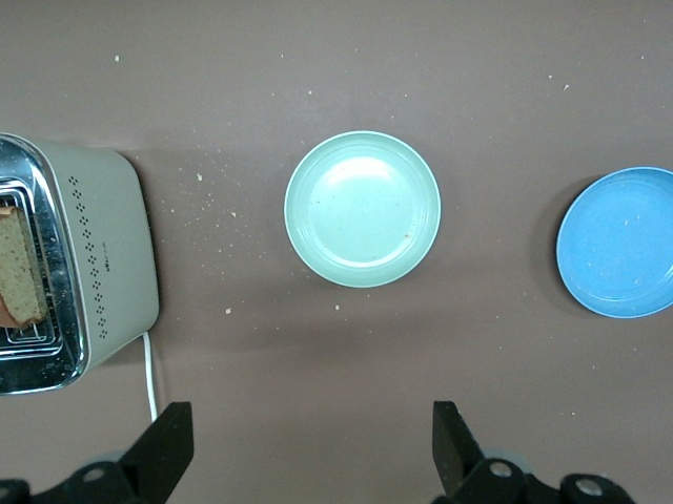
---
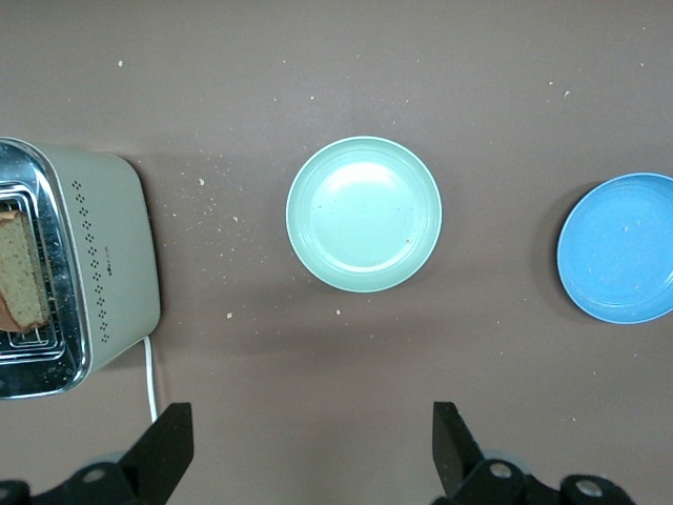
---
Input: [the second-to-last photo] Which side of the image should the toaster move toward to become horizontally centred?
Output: Right
